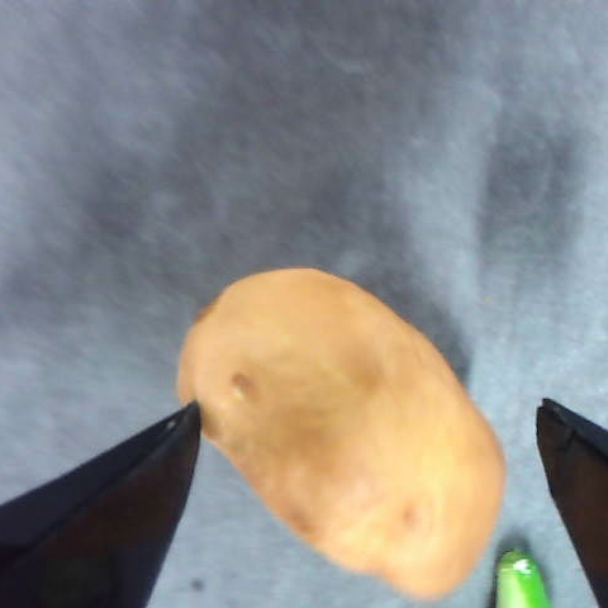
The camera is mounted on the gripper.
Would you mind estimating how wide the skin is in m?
0.056m.
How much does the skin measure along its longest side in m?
0.097m.
